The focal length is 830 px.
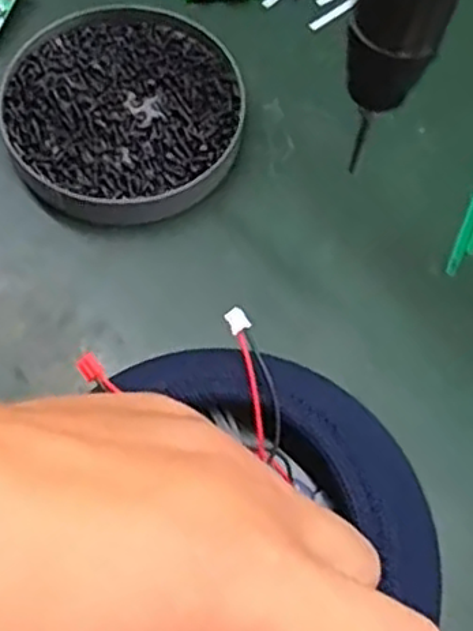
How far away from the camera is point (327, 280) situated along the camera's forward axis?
368 mm

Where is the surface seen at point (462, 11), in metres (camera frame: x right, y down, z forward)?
(0.120, -0.162, 0.434)

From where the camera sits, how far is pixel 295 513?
0.667ft

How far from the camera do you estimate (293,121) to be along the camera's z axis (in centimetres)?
40.3

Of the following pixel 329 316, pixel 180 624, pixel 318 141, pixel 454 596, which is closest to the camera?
pixel 180 624

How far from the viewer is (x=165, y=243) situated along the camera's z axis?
14.69 inches

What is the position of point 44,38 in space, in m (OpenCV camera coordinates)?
(-0.095, -0.137, 0.394)

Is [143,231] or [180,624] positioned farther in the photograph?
[143,231]

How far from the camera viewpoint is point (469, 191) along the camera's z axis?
0.39 m

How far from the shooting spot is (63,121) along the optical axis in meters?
0.38

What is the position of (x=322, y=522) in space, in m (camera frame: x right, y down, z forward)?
(0.021, 0.051, 0.213)

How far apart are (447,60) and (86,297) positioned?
0.22 meters

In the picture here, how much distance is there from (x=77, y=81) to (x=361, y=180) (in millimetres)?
144

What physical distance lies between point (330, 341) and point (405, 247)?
6.2 centimetres

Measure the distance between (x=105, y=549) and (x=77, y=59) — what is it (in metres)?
0.28

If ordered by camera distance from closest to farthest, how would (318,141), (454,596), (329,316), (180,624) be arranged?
(180,624) → (454,596) → (329,316) → (318,141)

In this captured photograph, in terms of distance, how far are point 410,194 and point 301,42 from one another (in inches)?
4.09

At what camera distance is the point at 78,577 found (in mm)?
167

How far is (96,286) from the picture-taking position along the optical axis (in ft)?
1.20

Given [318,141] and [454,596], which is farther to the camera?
[318,141]

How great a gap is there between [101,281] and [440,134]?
0.18 m

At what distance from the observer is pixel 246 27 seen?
0.43 meters

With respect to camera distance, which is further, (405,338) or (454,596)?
(405,338)
